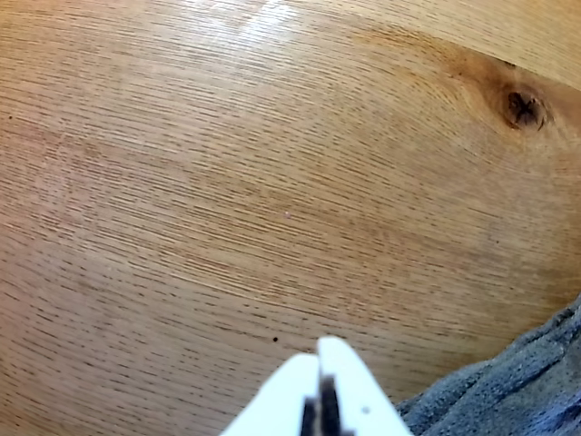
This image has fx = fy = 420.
* **camera range to the knot at (524, 107):** 14.4 centimeters.
* **range to the point at (478, 169):** 13.5 centimeters.
* **distance from camera to the point at (516, 74):** 14.6 centimeters.
* **point-to-point distance the knot at (524, 107)–the point at (290, 259):** 11.4 centimeters.
* **camera depth of the point at (210, 82):** 13.6 centimeters.
* **the point at (290, 259) distance from lens:** 12.5 centimeters.
